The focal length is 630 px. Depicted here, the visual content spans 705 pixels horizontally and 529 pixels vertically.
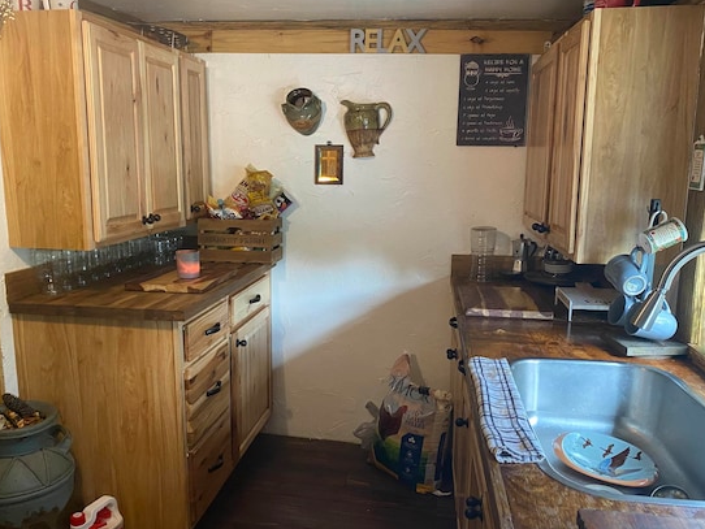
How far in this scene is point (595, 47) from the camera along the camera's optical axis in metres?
1.95

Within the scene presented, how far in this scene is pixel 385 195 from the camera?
3.11 m

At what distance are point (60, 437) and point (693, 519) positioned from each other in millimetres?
1917

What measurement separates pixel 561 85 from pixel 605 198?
495 mm

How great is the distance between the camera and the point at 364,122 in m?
2.99

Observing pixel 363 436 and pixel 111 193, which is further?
pixel 363 436

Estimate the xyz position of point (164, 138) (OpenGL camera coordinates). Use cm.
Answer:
(-80, 54, -266)

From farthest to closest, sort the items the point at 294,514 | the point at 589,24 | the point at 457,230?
the point at 457,230 → the point at 294,514 → the point at 589,24

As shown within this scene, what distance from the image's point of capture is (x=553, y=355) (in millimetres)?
1879

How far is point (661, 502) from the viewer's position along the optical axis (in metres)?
1.08

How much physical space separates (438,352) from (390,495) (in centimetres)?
77

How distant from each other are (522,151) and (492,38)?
0.54 meters

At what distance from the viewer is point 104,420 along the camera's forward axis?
2.20 m

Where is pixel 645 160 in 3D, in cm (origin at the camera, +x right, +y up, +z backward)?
(92, 32, -199)

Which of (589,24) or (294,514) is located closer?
(589,24)

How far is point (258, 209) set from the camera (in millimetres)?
3021

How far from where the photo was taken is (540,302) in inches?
99.2

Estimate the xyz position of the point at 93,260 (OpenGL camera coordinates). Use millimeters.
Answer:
(-1079, 16, -2570)

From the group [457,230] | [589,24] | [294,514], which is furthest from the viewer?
[457,230]

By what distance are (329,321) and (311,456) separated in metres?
0.69

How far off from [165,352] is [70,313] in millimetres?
353

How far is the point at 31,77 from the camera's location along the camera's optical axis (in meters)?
2.08
